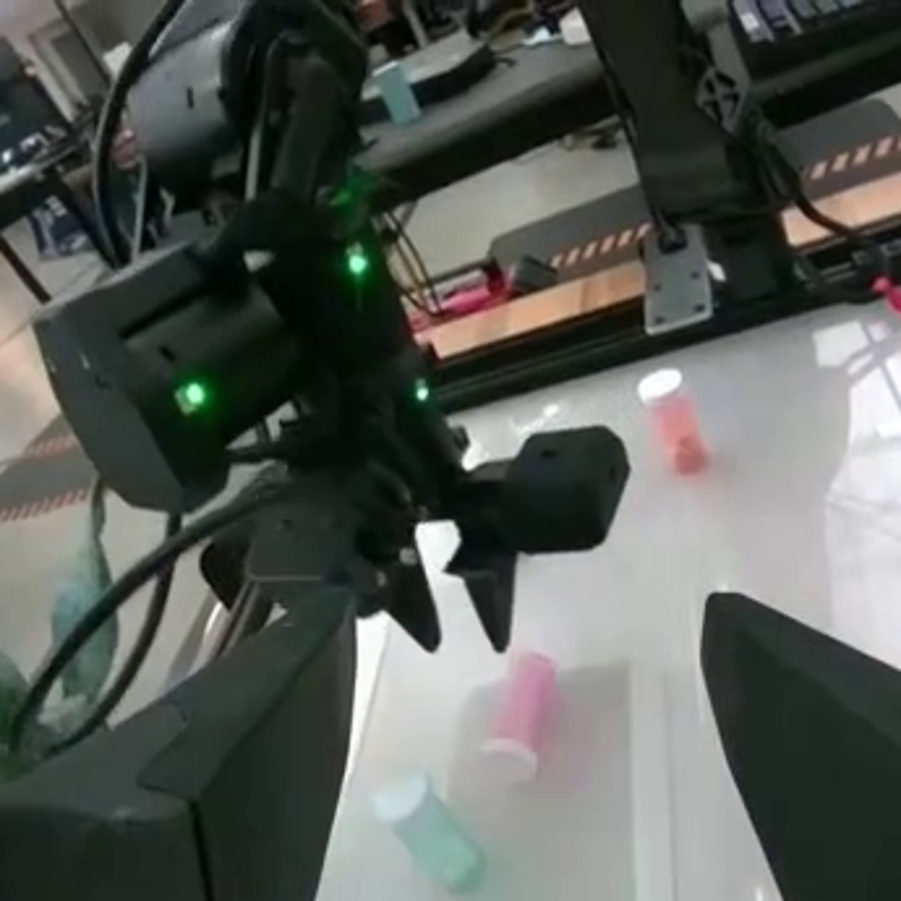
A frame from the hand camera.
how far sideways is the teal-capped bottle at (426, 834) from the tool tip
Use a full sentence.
The left/right displacement of the teal-capped bottle at (426, 834) relative to the tool tip is 2.3 centimeters to the left.
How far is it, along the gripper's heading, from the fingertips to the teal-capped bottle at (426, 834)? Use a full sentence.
Ignoring sideways offset, the teal-capped bottle at (426, 834) is ahead of the fingertips along the gripper's pointing direction by 17.8 centimeters.
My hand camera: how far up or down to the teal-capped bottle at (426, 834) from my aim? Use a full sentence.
In the gripper frame, the vertical correction needed to align with the teal-capped bottle at (426, 834) is 19.9 centimeters down.
